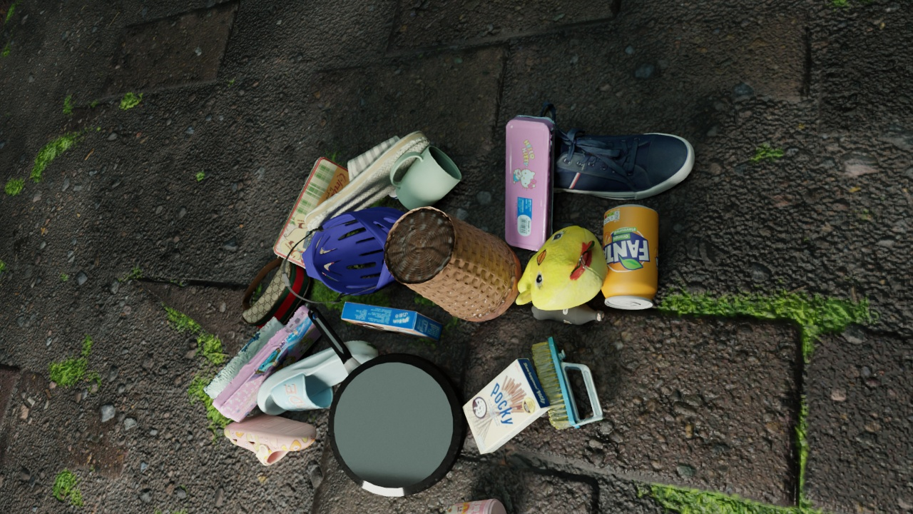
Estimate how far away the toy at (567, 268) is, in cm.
96.4
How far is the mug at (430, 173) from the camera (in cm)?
116.6
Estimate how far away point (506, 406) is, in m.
0.97
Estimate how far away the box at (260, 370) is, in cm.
118.5
